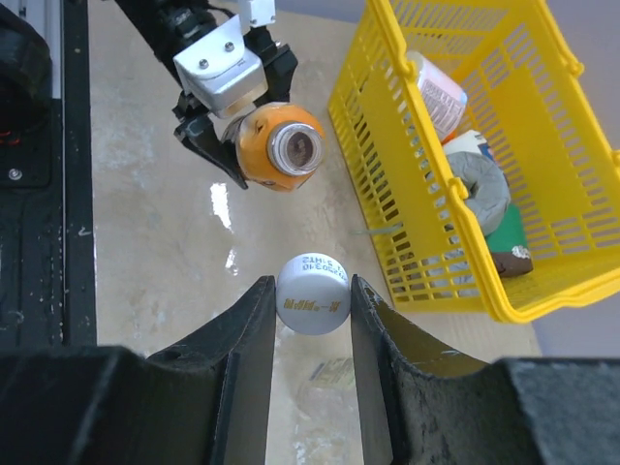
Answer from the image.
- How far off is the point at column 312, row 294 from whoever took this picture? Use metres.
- 0.142 metres
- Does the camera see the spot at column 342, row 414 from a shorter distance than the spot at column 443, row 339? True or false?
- true
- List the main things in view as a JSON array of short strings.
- ["yellow plastic basket", "items inside the basket", "orange cylindrical object with a silver end", "second robot gripper", "white round-ended object with yellow lower part", "black gripper fingers", "pale tabletop"]
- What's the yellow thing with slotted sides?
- A plastic basket
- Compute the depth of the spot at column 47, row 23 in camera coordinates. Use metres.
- 0.543 metres
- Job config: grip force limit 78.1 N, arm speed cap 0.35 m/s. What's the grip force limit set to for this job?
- 78.1 N
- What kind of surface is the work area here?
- Pale, slightly shiny tabletop
